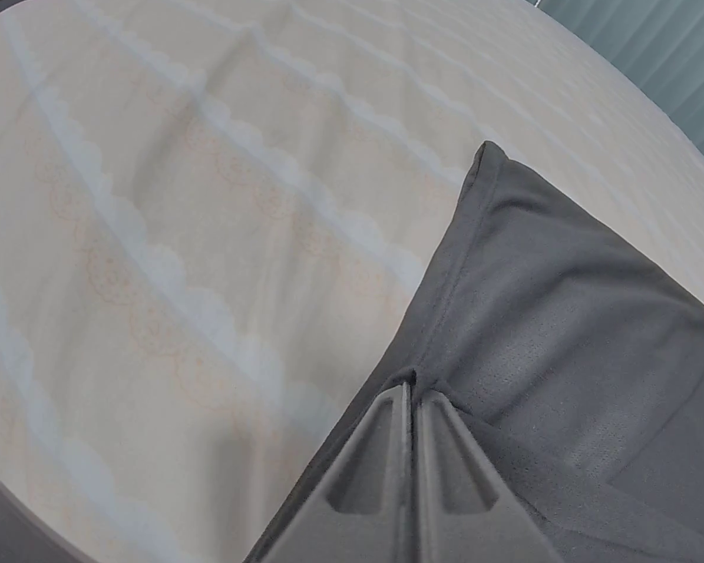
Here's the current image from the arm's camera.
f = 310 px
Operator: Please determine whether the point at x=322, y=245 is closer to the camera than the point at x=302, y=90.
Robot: yes
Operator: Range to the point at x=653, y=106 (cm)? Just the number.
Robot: 55
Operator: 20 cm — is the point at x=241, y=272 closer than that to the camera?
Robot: yes
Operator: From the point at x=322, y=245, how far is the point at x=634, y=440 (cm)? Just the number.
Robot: 20
